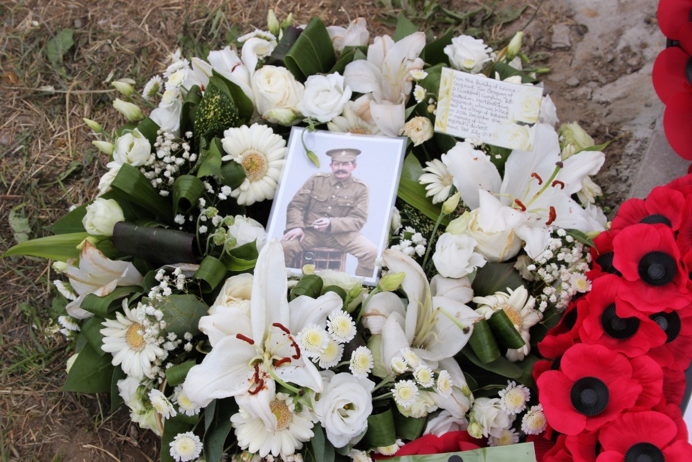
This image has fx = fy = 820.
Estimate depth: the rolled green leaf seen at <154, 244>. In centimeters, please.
Estimated at 85.2 cm.
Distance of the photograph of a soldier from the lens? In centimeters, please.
That's 91.1 cm.
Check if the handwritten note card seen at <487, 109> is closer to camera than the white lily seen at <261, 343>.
No
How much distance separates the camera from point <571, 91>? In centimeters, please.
About 114.8 cm.
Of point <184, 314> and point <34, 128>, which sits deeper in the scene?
point <34, 128>
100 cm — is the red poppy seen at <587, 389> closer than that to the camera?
Yes
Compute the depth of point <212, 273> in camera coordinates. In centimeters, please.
Point <212, 273> sits about 83.0 cm away.
